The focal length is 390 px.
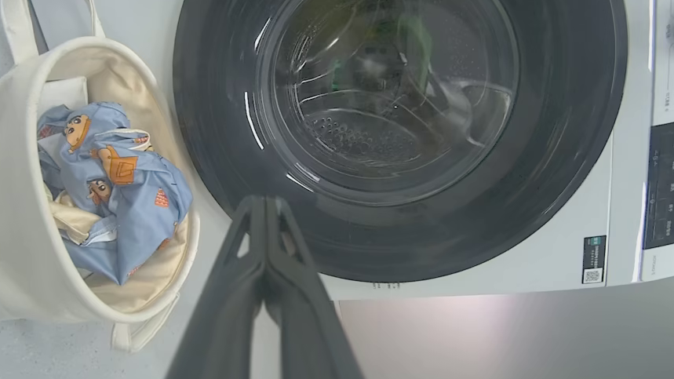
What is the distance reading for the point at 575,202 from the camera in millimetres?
502

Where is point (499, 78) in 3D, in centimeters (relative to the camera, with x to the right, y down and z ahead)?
(18.2, -12.7, 46.3)

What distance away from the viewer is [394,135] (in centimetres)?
51.3

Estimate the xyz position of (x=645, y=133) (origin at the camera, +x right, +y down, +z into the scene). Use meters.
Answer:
(0.346, -0.064, 0.479)

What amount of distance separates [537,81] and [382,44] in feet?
0.573

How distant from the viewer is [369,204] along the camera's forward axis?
0.515m

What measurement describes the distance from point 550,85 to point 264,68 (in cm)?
32.6

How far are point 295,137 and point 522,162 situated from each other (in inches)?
10.71

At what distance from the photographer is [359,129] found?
0.521 metres

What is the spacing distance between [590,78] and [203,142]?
428mm

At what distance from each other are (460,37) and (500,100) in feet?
0.281

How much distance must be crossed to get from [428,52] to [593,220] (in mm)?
283

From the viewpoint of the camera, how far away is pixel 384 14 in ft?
1.534

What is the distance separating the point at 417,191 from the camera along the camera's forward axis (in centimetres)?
50.4

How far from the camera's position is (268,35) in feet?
1.560

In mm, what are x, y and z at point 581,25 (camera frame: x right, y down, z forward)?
(241, -163, 408)

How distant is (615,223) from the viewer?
1.692 feet

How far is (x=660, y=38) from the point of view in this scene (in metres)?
0.443
